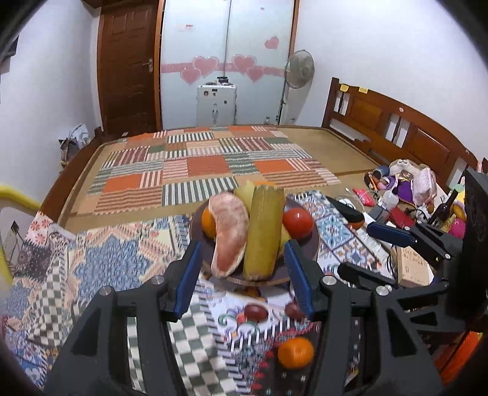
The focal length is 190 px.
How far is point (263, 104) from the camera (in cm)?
206.2
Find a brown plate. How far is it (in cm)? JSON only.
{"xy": [309, 245], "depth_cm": 26.1}
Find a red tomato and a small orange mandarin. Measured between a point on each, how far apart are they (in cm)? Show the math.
Red tomato: at (297, 220), depth: about 25.8 cm
Small orange mandarin: at (207, 219), depth: about 25.2 cm
Offset across the image: about 12.5 cm
Depth offset = 25.8 - 25.2 = 0.6 cm
Straight-line distance = sqrt(offset across the image^2 + depth offset^2) = sqrt(12.5^2 + 0.6^2) = 12.5 cm
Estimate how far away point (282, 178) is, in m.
0.795
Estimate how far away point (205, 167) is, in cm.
81.2
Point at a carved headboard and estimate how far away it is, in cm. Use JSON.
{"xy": [377, 116], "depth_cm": 103.6}
